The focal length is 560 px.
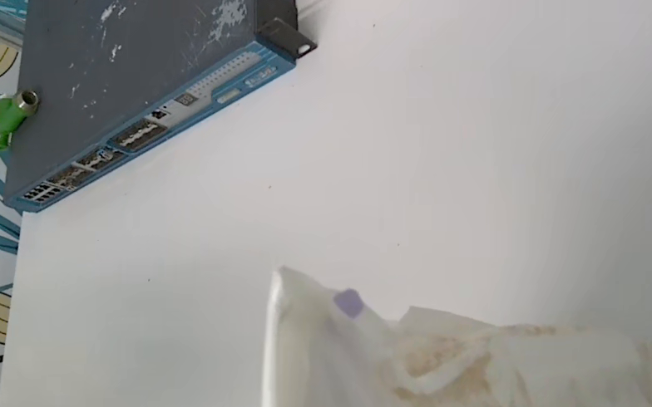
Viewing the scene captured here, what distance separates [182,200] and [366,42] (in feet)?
0.660

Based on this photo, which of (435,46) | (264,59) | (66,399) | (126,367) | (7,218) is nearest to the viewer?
(435,46)

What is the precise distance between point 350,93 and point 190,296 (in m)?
0.193

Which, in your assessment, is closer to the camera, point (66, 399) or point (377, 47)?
point (377, 47)

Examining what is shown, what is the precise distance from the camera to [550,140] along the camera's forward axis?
288 mm

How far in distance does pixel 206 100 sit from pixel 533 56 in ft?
0.824

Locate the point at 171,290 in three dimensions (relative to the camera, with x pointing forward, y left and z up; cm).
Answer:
(45.5, 13.1, -6.8)

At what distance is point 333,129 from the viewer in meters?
0.380

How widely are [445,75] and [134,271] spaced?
0.321m

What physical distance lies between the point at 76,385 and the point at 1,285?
0.308 meters

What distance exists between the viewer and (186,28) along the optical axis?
17.60 inches

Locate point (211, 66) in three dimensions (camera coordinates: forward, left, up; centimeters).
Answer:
(41.3, 8.6, 9.4)

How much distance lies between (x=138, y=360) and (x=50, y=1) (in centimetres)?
45.0

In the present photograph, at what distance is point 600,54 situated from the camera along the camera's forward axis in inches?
11.15

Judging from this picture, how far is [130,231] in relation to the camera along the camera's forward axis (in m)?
0.520

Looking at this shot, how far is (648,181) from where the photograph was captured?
25.6cm

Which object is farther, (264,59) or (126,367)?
(126,367)

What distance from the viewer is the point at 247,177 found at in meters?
0.425

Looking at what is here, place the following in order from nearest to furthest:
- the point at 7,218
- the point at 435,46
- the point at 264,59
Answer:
1. the point at 435,46
2. the point at 264,59
3. the point at 7,218

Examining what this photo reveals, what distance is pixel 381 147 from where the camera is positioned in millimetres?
351

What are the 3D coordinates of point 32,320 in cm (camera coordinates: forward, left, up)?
(61.5, 34.5, -12.7)

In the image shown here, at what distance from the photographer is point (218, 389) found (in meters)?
0.393
